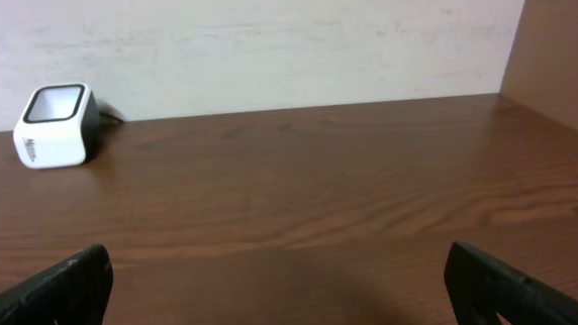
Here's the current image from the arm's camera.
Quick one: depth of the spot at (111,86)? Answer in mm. 544
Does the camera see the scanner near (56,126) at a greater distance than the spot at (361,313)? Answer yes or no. Yes
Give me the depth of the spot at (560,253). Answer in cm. 31.5
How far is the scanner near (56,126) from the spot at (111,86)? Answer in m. 0.145
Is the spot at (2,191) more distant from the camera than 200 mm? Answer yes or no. Yes
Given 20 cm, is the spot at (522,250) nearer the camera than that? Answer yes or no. No
